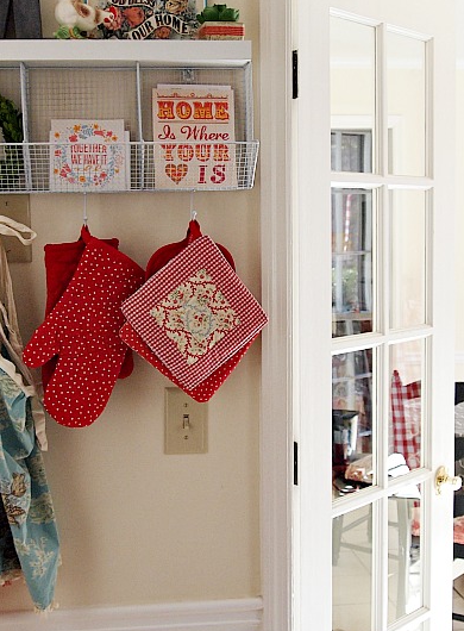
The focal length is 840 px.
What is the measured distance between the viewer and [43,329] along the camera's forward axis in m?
1.47

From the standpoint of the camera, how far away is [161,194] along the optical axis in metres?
1.59

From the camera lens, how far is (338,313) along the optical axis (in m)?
1.92

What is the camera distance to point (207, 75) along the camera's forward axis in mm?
1574

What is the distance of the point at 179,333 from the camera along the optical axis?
1.52 m

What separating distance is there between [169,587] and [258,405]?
406 millimetres

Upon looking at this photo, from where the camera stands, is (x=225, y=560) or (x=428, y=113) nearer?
(x=225, y=560)

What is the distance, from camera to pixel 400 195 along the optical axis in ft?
6.76

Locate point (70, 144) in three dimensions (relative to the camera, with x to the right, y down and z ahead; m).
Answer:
(-0.29, -0.30, 1.51)

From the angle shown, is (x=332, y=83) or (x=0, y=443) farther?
(x=332, y=83)

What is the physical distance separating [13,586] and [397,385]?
101cm

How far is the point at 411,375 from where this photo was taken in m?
2.11

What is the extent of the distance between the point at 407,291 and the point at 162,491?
2.87 feet

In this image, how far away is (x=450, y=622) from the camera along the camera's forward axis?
2.20 metres

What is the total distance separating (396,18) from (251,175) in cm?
71

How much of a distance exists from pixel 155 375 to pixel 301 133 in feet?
2.05

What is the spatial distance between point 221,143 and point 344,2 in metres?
0.58

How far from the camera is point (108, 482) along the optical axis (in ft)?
5.32

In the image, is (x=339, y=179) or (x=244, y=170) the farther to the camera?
(x=339, y=179)

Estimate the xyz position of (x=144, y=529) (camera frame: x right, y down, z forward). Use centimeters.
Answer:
(-17, 42, 164)

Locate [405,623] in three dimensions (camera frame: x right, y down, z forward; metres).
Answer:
(0.44, 0.78, 2.09)
